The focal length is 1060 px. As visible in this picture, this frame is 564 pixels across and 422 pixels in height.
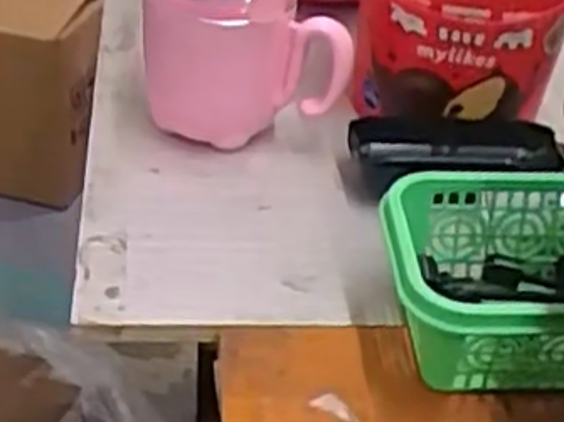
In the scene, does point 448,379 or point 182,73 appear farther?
point 182,73

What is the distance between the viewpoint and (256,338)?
45.8cm

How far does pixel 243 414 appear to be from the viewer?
420mm

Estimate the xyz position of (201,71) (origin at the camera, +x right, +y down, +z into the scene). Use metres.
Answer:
(-0.043, -0.074, 0.556)

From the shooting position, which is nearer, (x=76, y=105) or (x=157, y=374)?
(x=157, y=374)

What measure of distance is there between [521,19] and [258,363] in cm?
22.3

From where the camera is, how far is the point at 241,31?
20.61 inches

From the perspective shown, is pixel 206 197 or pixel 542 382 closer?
pixel 542 382

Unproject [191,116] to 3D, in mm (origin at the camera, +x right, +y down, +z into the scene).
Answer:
(-51, -53, 588)

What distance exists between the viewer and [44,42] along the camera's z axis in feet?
5.074

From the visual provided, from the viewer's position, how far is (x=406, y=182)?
45.7 cm

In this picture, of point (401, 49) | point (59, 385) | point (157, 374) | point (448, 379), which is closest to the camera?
point (448, 379)

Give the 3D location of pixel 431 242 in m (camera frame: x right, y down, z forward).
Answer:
(0.067, 0.014, 0.472)

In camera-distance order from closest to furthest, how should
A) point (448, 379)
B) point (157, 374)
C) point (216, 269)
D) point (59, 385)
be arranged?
point (448, 379), point (216, 269), point (59, 385), point (157, 374)

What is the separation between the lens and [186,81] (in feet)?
1.858

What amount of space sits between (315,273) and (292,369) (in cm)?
6.4

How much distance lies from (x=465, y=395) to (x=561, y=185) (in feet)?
0.349

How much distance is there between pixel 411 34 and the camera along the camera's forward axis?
542 mm

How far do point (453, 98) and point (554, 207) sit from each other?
0.350 ft

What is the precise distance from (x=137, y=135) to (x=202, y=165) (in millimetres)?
42

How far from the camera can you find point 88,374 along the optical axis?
779 millimetres

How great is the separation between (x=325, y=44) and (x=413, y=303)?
0.589 ft

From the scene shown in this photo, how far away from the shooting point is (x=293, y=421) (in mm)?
415
